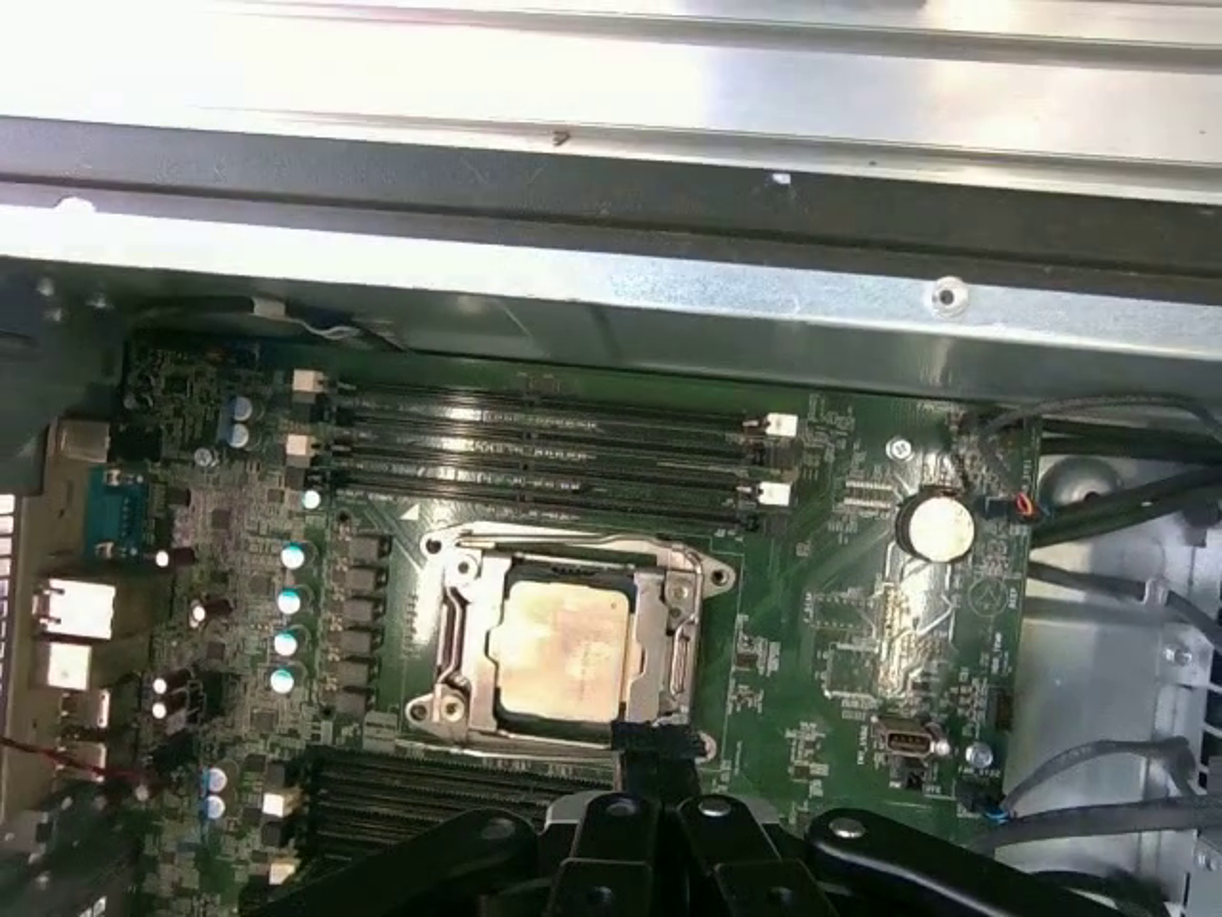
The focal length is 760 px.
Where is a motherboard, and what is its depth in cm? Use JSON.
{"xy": [443, 568], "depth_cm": 25.0}
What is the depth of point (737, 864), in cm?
9.6
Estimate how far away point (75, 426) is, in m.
0.234
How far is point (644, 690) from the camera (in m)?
0.241
